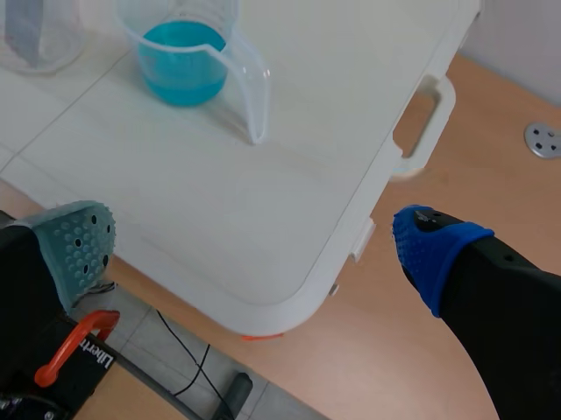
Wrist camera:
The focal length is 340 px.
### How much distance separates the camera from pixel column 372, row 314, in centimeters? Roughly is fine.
52 centimeters

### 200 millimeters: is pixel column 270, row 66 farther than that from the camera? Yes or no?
yes

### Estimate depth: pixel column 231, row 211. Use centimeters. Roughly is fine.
29 centimeters

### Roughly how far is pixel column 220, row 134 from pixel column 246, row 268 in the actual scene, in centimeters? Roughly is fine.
12 centimeters

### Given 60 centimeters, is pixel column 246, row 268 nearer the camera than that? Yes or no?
yes

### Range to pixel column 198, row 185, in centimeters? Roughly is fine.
30 centimeters

